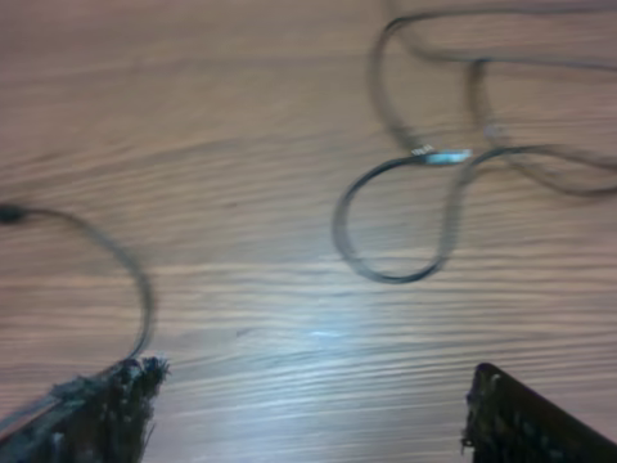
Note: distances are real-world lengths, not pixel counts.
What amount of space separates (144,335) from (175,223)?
0.095 m

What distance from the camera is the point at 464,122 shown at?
0.373 m

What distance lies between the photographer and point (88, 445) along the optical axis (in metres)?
0.068

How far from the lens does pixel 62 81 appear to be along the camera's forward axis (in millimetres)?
427

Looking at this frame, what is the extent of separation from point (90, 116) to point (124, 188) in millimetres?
94

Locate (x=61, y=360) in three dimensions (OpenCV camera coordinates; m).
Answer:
(-0.192, 0.100, 0.324)

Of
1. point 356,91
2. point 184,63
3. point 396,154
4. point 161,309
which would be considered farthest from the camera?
point 184,63

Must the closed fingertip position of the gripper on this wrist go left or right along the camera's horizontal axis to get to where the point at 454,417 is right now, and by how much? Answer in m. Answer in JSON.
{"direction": "right", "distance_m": 0.100}

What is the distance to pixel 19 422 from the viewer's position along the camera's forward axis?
0.310 meters

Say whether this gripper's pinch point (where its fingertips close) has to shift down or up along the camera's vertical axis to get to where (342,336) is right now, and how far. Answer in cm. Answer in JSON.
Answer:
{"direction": "down", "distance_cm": 4.4}

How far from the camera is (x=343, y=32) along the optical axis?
422mm

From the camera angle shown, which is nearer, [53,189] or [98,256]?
[98,256]

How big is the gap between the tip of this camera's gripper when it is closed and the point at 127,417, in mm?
39

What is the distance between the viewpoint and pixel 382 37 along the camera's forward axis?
41.5 centimetres

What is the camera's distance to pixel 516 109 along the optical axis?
1.226ft

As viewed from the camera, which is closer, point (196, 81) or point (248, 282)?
point (248, 282)

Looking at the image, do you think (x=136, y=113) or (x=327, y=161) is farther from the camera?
(x=136, y=113)

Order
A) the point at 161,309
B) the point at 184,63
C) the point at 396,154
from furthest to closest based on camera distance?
the point at 184,63
the point at 396,154
the point at 161,309

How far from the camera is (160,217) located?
0.362 m

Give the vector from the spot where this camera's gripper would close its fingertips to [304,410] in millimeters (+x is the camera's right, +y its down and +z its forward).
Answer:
(-4, 94, 202)

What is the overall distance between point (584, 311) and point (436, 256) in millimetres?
114

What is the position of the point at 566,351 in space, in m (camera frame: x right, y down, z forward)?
(0.187, 0.087, 0.297)

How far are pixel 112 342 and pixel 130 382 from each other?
10.92 inches

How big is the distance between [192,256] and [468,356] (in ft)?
0.750

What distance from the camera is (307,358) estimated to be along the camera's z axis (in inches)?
12.22

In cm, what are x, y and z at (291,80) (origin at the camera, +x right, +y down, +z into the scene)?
(-1.7, -14.7, 40.5)
